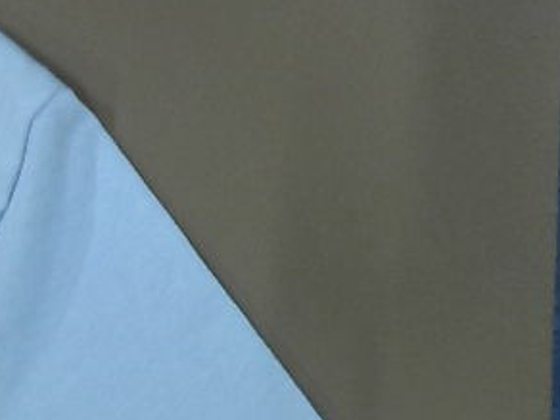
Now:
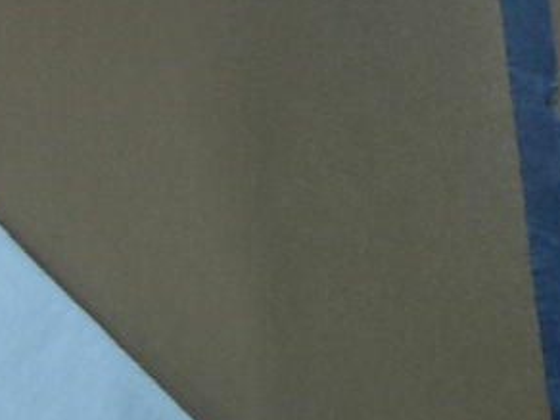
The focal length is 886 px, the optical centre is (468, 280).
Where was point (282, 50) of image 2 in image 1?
[400, 141]
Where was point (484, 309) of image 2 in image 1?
[516, 352]
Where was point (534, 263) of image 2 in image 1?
[556, 326]
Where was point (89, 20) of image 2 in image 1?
[263, 92]
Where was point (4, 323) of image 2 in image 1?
[178, 304]
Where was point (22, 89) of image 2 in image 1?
[208, 135]
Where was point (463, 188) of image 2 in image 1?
[514, 264]
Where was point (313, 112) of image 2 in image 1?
[416, 190]
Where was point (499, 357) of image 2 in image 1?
[522, 387]
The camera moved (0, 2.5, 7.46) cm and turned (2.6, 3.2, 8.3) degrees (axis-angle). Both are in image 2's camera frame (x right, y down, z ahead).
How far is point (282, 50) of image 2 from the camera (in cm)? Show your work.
Same point in image 1: (400, 141)
Lens distortion: small
Corrected for the turn = (400, 141) rotated by (-2.6, -3.2, -8.3) degrees = (334, 196)
Disparity in y = 196 - 50 = 146 px
Pixels from centre = 196 - 280 = -84 px
Depth = (focal length * move down - pixels from centre * move ahead) / disparity = (886 * 2.5 - (-84) * 7.46) / 146 = (2215 - (-626.64)) / 146 = 2841.64 / 146 = 19.5 cm
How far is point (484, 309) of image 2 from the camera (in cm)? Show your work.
Same point in image 1: (516, 352)
Lens distortion: small
Corrected for the turn = (516, 352) rotated by (-2.6, -3.2, -8.3) degrees = (480, 388)
Disparity in y = 388 - 309 = 79 px
Pixels from centre = 388 - 280 = 108 px
Depth = (focal length * move down - pixels from centre * move ahead) / disparity = (886 * 2.5 - 108 * 7.46) / 79 = (2215 - 805.68) / 79 = 1409.32 / 79 = 17.8 cm
